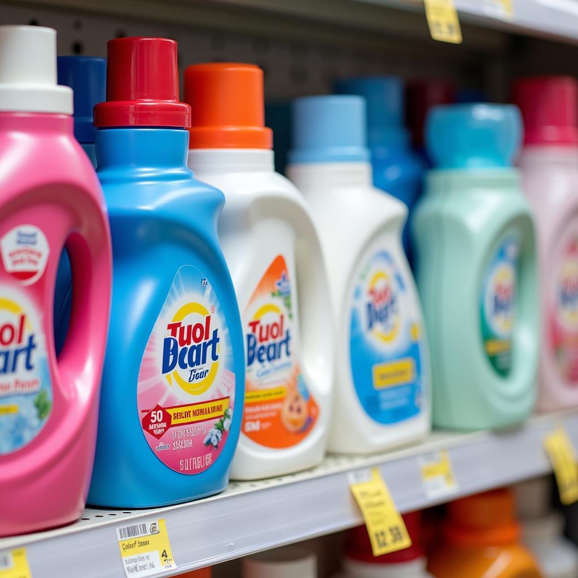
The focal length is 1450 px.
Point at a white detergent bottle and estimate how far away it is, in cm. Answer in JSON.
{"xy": [266, 274], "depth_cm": 97.3}
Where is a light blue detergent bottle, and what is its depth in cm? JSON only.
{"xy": [161, 298], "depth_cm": 88.3}
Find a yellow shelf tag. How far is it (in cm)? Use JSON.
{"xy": [379, 512], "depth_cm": 102.7}
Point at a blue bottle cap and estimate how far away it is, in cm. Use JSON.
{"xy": [473, 135], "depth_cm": 115.2}
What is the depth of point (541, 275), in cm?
121.1
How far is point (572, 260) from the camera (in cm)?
123.5
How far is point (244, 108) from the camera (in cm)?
97.2
